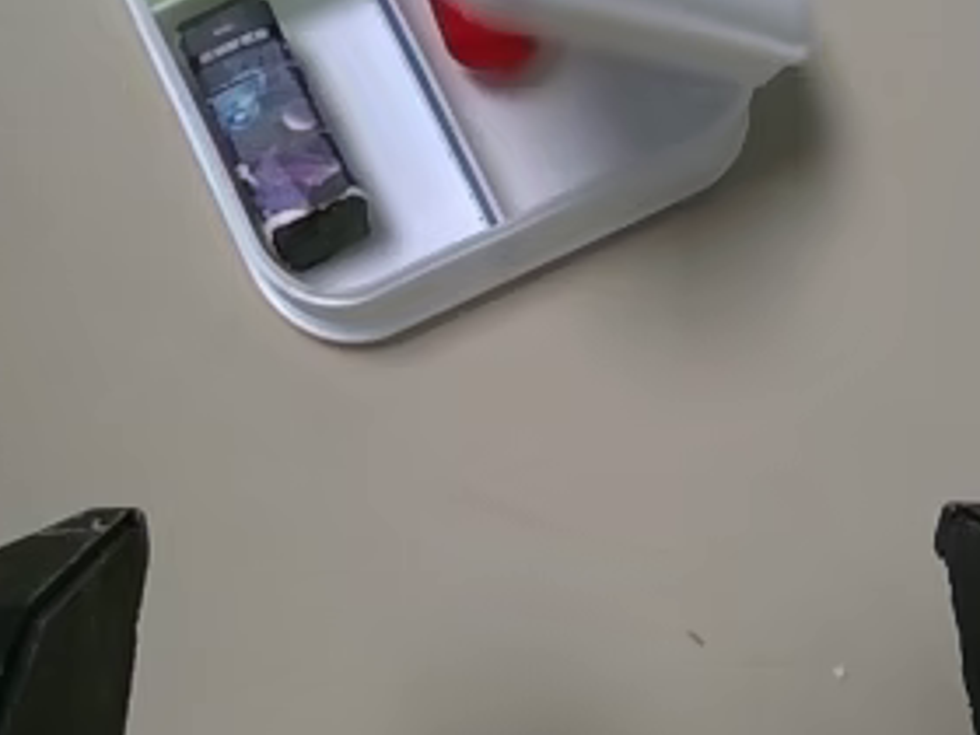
The camera sees the block at x=271, y=127 at a depth of 215 mm.
The breadth of the block at x=271, y=127 is about 16 mm.
Tip to tip, the block at x=271, y=127 measures about 45 mm.
